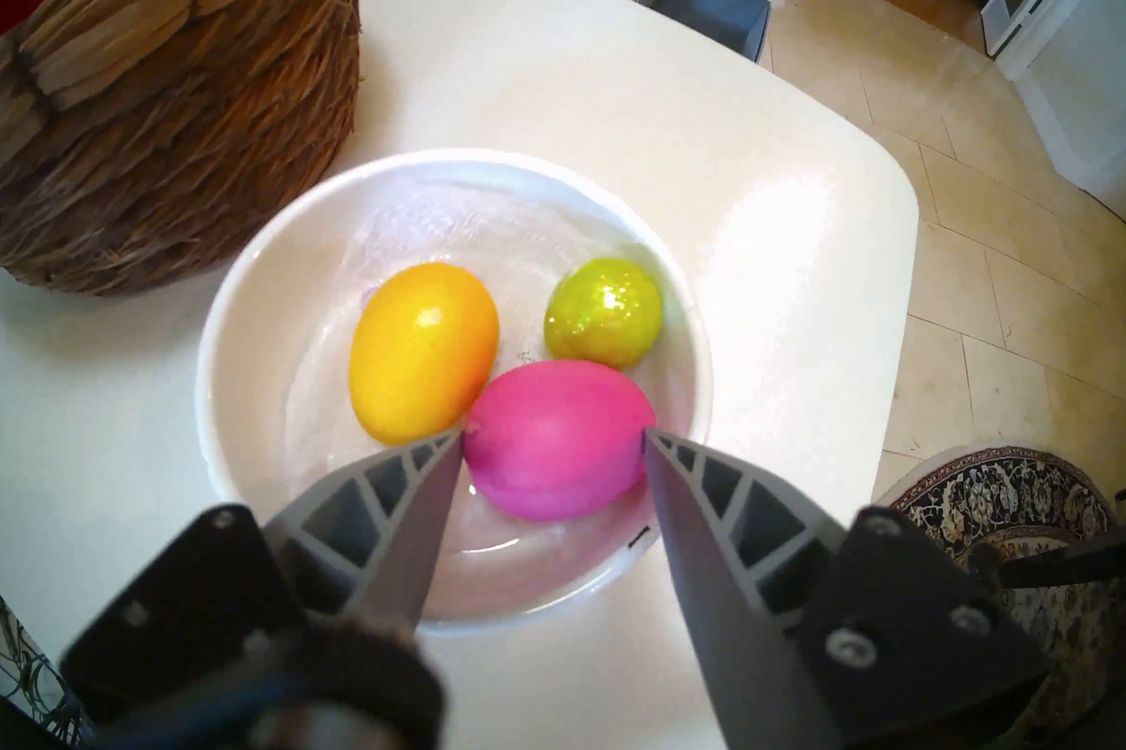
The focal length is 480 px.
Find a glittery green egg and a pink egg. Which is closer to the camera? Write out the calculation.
Glittery green egg: at (603, 312), depth ≈ 13.8 cm
Pink egg: at (558, 437), depth ≈ 11.4 cm
Depths: 11.4 < 13.8
Closer to the camera: pink egg
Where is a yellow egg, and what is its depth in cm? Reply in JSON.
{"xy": [423, 352], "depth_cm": 12.6}
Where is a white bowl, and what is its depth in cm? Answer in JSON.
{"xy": [260, 302], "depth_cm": 13.5}
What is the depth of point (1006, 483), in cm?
102.5
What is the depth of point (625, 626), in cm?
14.5
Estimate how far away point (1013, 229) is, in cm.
147.5
